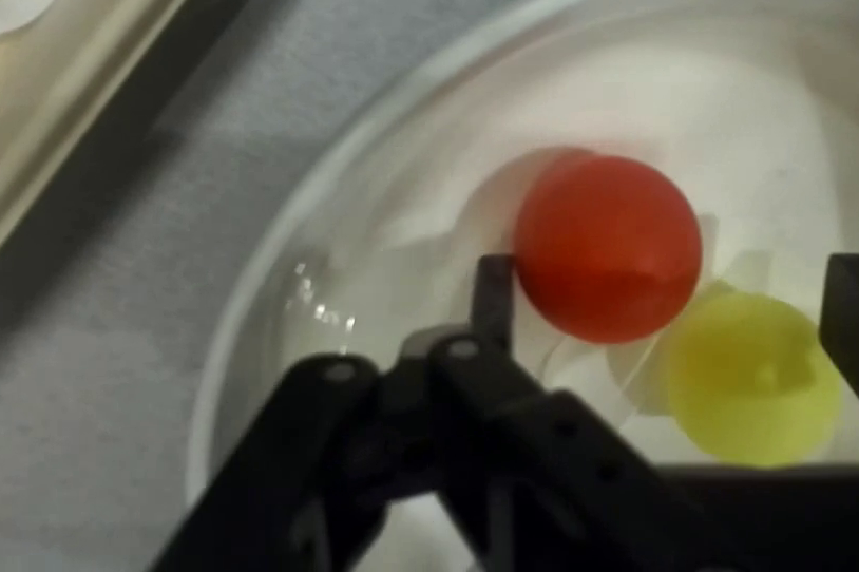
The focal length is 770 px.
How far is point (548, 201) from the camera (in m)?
0.155
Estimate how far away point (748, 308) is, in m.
0.182
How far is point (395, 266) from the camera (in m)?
0.165
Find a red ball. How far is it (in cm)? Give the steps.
Pixel: (605, 230)
Opposite edges: (517, 219), (696, 279)
Size in the image = √((696 - 517)² + (279 - 219)²) = 189 px
Real size ≈ 3.9 cm
Depth = focal length · real size / size in the image = 770 · 3.9 / 189 = 15.9 cm
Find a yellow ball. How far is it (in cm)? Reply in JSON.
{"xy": [750, 373], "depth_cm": 17.2}
